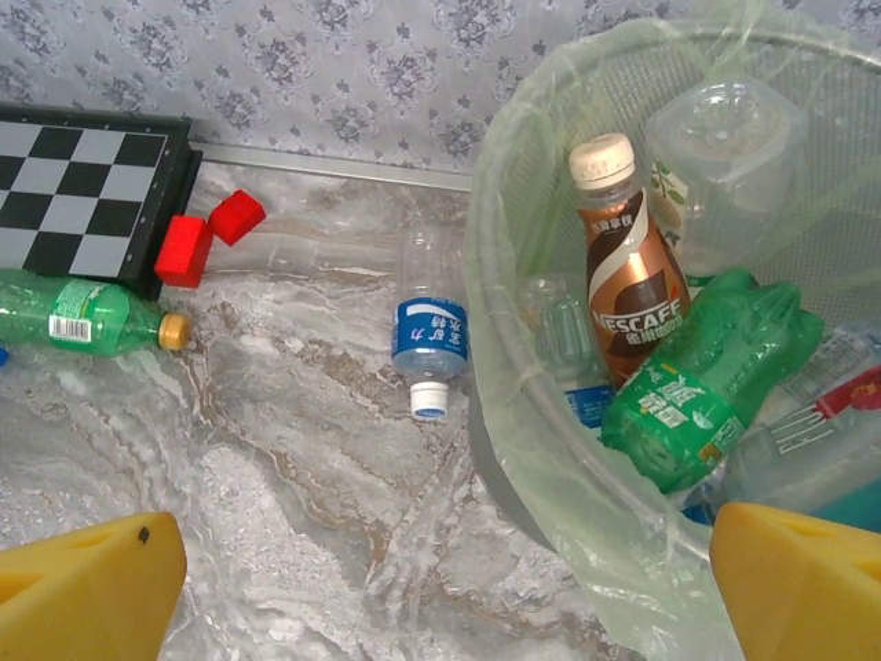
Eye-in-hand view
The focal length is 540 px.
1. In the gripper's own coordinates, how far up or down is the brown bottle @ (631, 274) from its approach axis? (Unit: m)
0.026 m down
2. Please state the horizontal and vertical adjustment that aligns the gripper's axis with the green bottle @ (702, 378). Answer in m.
0.126 m to the right, 0.060 m down
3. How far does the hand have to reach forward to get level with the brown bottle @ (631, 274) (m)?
roughly 0.211 m
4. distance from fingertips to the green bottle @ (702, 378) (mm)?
roughly 210 mm
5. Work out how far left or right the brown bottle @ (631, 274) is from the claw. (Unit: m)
0.104 m to the right
